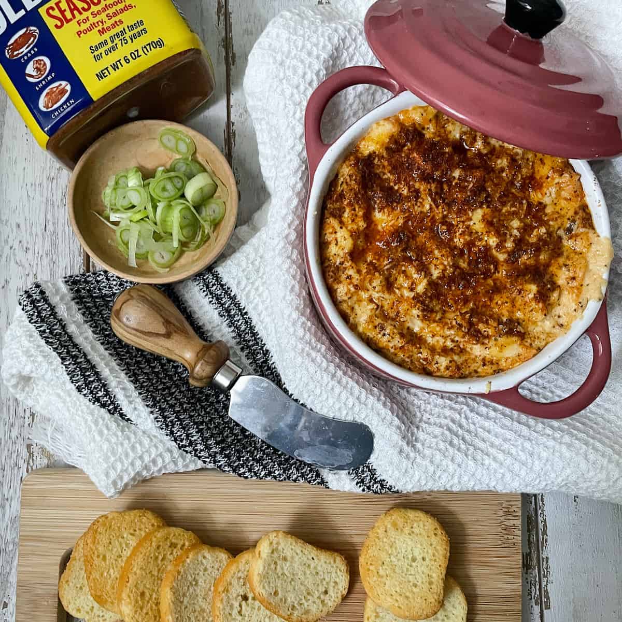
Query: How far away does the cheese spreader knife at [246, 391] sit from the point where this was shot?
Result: 45.3 cm
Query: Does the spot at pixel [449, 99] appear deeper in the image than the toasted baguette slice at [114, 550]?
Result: No
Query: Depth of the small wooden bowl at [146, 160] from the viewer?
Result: 47.7 cm
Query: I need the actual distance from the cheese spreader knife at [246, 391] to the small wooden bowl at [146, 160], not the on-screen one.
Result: 12.3 cm
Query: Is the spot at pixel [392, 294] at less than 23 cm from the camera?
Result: No
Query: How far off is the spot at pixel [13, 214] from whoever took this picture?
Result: 49.8 cm
